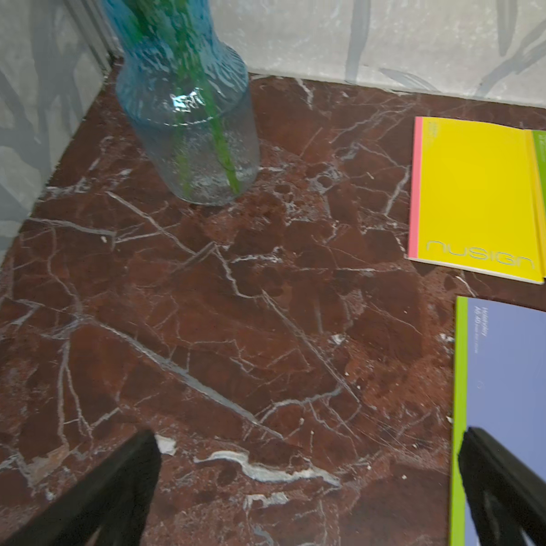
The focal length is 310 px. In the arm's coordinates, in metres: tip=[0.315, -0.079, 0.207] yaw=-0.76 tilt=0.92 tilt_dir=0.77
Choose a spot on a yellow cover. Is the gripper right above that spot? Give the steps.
Yellow cover: at (472, 184)
Where the gripper would land: (299, 435)
Gap right in the image ≈ 0.215 m
Gap up in the image ≈ 0.261 m
Image right, in the arm's axes = (cos(yaw), sin(yaw)) = (cos(-0.76), sin(-0.76)) = (0.725, -0.689)
Image up, in the arm's axes = (-sin(yaw), cos(yaw)) = (0.689, 0.725)
Move = gap right × image right + gap up × image up = 0.215 × (0.725, -0.689) + 0.261 × (0.689, 0.725) = (0.336, 0.041) m
Goal = tip + move = (0.315, -0.079) + (0.336, 0.041) = (0.651, -0.038) m
Length of the move = √(0.336² + 0.041²) = 0.338 m
Lined up (within 0.02 m)? 0.338 ≥ 0.02, so no
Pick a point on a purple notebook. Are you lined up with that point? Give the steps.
Purple notebook: at (539, 396)
Where the gripper would land: (299, 435)
Gap right in the image ≈ 0.229 m
Gap up in the image ≈ 0.029 m
Image right, in the arm's axes = (cos(yaw), sin(yaw)) = (cos(-0.76), sin(-0.76)) = (0.725, -0.689)
Image up, in the arm's axes = (-sin(yaw), cos(yaw)) = (0.689, 0.725)
Move = gap right × image right + gap up × image up = 0.229 × (0.725, -0.689) + 0.029 × (0.689, 0.725) = (0.186, -0.137) m
Goal = tip + move = (0.315, -0.079) + (0.186, -0.137) = (0.501, -0.216) m
Length of the move = √(0.186² + (-0.137)²) = 0.231 m
Lined up (within 0.02 m)? 0.231 ≥ 0.02, so no
